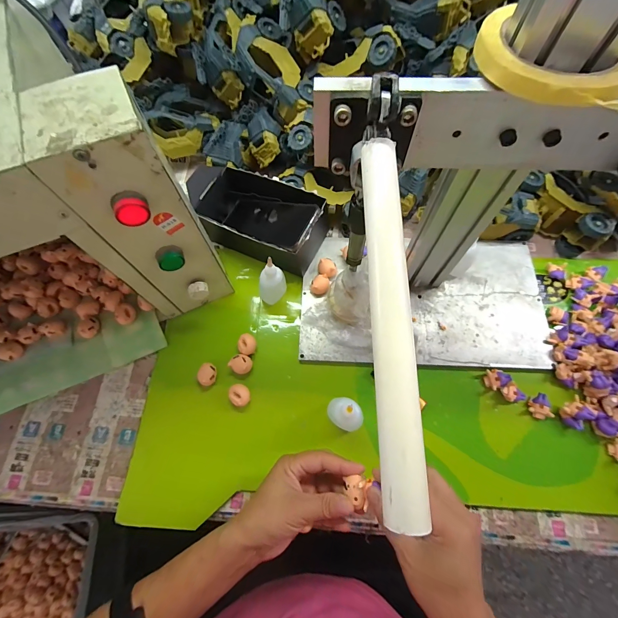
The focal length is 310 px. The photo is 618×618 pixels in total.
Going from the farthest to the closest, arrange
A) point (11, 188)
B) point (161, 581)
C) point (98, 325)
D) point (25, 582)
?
point (25, 582)
point (98, 325)
point (161, 581)
point (11, 188)

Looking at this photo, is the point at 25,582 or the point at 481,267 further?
the point at 25,582

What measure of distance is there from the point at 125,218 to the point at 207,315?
0.22 meters

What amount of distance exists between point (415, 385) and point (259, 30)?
577 mm

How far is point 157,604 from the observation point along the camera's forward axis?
0.29 meters

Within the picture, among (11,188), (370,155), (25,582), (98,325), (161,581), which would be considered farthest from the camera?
(25,582)

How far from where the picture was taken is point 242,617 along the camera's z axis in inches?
13.16

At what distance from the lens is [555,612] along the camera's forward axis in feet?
2.67

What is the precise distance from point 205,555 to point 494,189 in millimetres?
438

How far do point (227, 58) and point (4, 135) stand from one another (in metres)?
0.36

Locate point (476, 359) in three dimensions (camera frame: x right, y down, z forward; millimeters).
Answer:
(232, 69, 430)

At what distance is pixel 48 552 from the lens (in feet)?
2.37

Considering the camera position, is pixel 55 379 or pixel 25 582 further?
pixel 25 582

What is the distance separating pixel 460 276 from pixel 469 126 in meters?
0.30

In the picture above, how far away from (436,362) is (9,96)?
1.673ft

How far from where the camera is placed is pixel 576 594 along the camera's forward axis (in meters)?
0.82

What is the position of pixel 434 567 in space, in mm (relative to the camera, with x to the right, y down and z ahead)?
(100, 206, 247)

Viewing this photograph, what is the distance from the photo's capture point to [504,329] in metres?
0.44

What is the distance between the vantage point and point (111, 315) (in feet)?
1.48

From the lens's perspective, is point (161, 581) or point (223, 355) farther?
point (223, 355)

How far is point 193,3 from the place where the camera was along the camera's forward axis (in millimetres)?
500

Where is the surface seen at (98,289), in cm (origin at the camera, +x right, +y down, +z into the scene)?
(-31.3, -2.9, 46.3)

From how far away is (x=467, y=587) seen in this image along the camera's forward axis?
0.787ft
